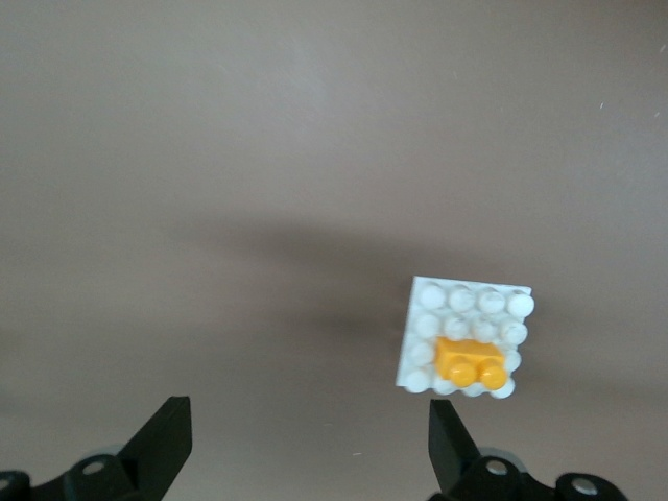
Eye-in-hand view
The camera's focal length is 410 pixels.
Query: How far to the left or right of where the gripper is pointing is the yellow block?
Result: Should be 13.8 cm right.
Query: Please estimate how far the yellow block lies ahead of the gripper tips along its pointing axis.
Result: 22.8 cm ahead.
